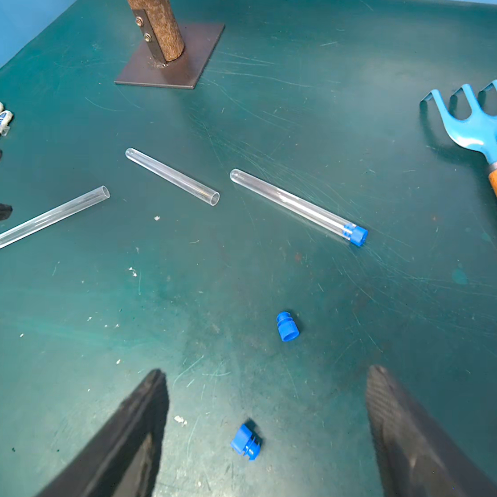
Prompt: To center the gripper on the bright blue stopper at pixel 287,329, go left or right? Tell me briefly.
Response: Right.

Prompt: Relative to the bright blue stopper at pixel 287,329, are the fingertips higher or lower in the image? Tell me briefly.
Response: In the image, the fingertips appear lower than the bright blue stopper at pixel 287,329.

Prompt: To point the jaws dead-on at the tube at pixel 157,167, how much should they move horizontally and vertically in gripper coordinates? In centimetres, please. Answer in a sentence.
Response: In the tool frame, pointing the fingers straight at the tube at pixel 157,167 calls for a shift of 13.5 centimetres to the left and 2.9 centimetres down.

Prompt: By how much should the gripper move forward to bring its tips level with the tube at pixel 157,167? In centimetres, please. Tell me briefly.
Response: Approximately 30.7 centimetres.

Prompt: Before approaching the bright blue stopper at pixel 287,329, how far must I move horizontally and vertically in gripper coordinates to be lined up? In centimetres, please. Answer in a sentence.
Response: You'd move 2.2 centimetres to the right and 10.8 centimetres down.

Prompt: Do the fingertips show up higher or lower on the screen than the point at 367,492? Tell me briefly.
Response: The fingertips are higher in the picture.

